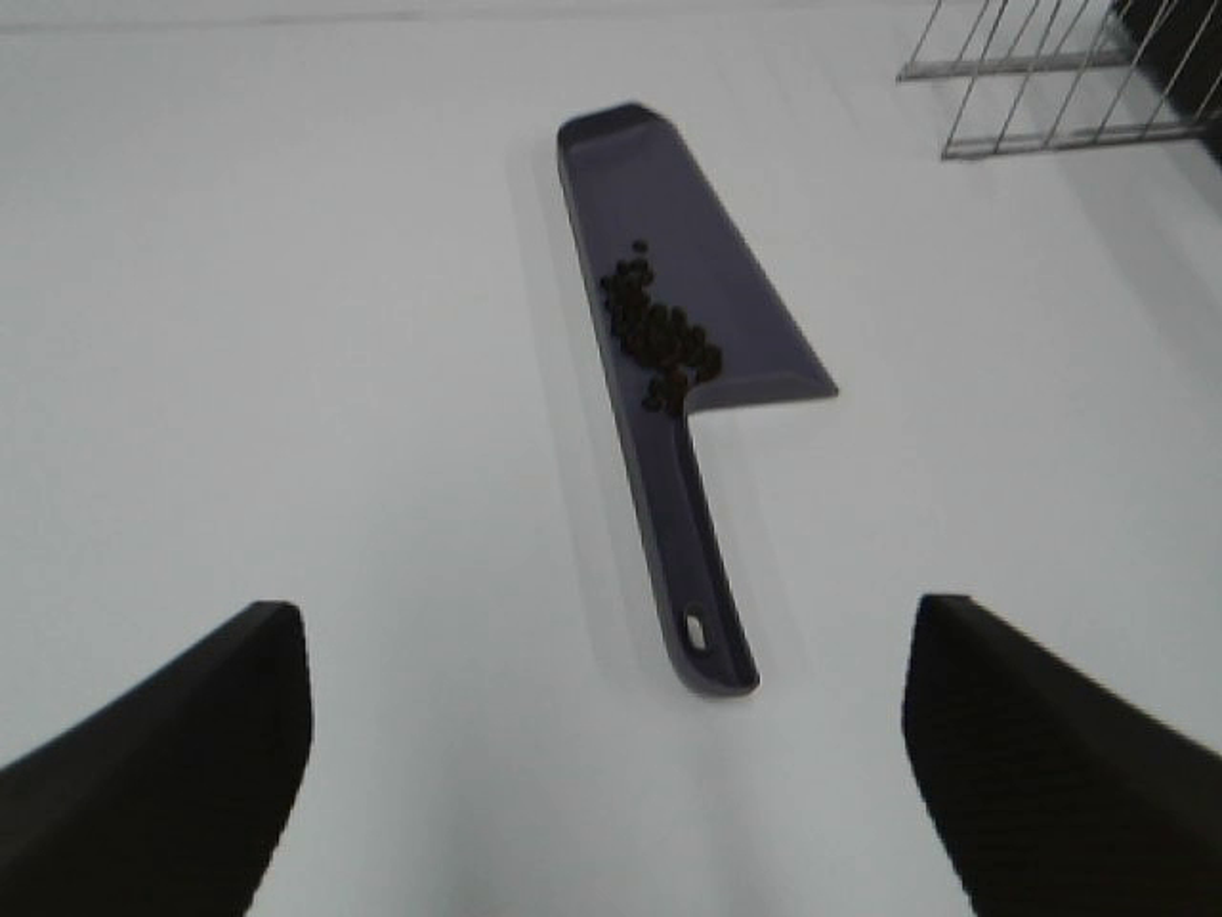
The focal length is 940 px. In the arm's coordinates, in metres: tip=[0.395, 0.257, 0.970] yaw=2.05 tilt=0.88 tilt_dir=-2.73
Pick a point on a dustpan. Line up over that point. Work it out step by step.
Dustpan: at (718, 316)
Where the gripper would land: (532, 852)
Error right in the picture ≈ 0.089 m
Error up in the picture ≈ 0.260 m
Picture right, in the arm's axes = (cos(yaw), sin(yaw)) = (cos(2.05), sin(2.05)) = (-0.461, 0.887)
Picture up, in the arm's axes = (-sin(yaw), cos(yaw)) = (-0.887, -0.461)
Move = error right * picture right + error up * picture up = 0.089 * (-0.461, 0.887) + 0.260 * (-0.887, -0.461) = (-0.272, -0.041) m
Goal = tip + move = (0.395, 0.257) + (-0.272, -0.041) = (0.123, 0.216) m
Distance to move = sqrt((-0.272)^2 + (-0.041)^2) = 0.275 m
Lined up already (within 0.02 m)? 0.275 >= 0.02, so no
